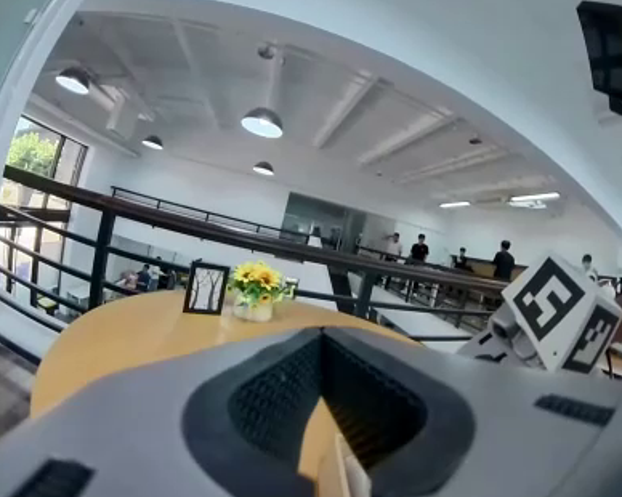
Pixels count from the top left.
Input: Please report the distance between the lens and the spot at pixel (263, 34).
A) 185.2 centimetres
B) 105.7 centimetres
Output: B) 105.7 centimetres
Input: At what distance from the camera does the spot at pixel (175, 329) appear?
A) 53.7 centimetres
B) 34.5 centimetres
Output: A) 53.7 centimetres
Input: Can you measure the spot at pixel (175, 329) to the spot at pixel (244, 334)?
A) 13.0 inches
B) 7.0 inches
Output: B) 7.0 inches
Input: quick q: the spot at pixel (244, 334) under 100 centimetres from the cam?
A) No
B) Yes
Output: B) Yes
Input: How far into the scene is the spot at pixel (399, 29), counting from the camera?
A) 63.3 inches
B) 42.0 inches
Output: B) 42.0 inches
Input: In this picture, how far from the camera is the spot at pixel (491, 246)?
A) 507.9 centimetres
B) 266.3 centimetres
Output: A) 507.9 centimetres
